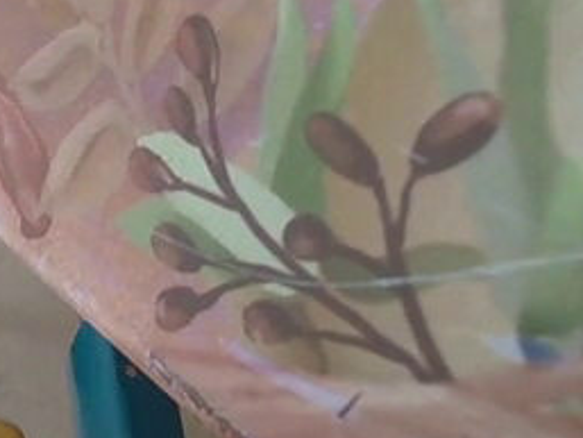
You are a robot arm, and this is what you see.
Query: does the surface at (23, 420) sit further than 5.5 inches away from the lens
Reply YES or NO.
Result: YES
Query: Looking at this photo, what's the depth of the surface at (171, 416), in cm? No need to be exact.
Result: 9 centimeters, roughly.
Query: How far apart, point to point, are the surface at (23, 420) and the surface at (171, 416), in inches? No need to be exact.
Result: roughly 6 inches
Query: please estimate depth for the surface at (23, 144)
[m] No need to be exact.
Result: It's about 0.07 meters away.
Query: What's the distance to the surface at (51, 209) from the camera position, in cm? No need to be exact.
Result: It's 7 centimeters away.
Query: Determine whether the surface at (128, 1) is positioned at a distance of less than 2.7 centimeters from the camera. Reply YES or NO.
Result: NO
